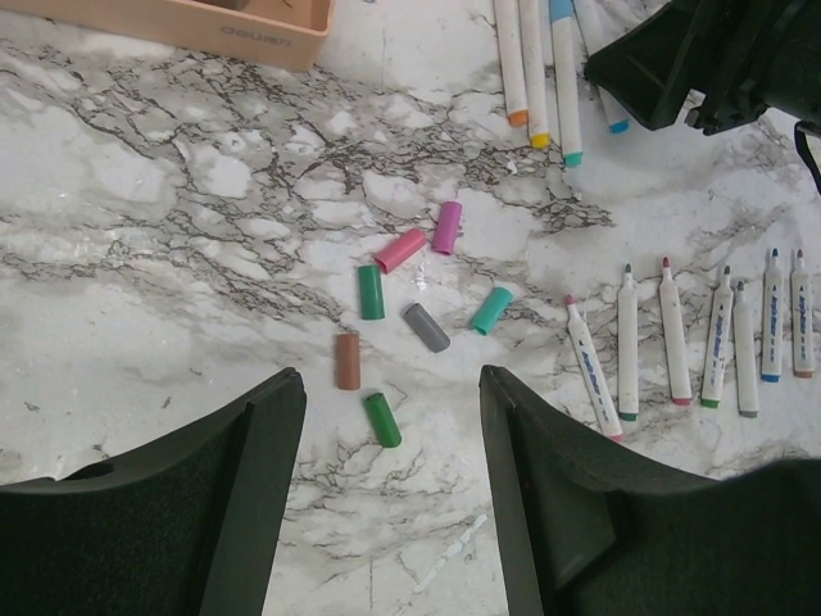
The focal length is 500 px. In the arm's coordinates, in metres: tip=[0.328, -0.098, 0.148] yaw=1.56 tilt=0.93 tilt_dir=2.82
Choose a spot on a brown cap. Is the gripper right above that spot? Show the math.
Brown cap: pixel (349, 379)
Where the gripper would land: (305, 348)
Error right in the picture ~ 0.022 m
Error up in the picture ~ -0.017 m
Picture right, in the arm's axes = (cos(yaw), sin(yaw)) = (cos(1.56), sin(1.56)) = (0.011, 1.000)
Picture up, in the arm's axes = (-sin(yaw), cos(yaw)) = (-1.000, 0.011)
Move = error right * picture right + error up * picture up = 0.022 * (0.011, 1.000) + (-0.017) * (-1.000, 0.011) = (0.017, 0.022) m
New position = tip + move = (0.328, -0.098) + (0.017, 0.022) = (0.345, -0.076) m
Length of the move = sqrt(0.017**2 + 0.022**2) = 0.028 m
Lined up (within 0.02 m)? 0.028 >= 0.02, so no
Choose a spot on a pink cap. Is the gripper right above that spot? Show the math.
Pink cap: pixel (400, 249)
Where the gripper would land: (305, 348)
Error right in the picture ~ 0.051 m
Error up in the picture ~ 0.055 m
Picture right, in the arm's axes = (cos(yaw), sin(yaw)) = (cos(1.56), sin(1.56)) = (0.011, 1.000)
Picture up, in the arm's axes = (-sin(yaw), cos(yaw)) = (-1.000, 0.011)
Move = error right * picture right + error up * picture up = 0.051 * (0.011, 1.000) + 0.055 * (-1.000, 0.011) = (-0.054, 0.052) m
New position = tip + move = (0.328, -0.098) + (-0.054, 0.052) = (0.274, -0.046) m
Length of the move = sqrt((-0.054)**2 + 0.052**2) = 0.075 m
Lined up (within 0.02 m)? 0.075 >= 0.02, so no
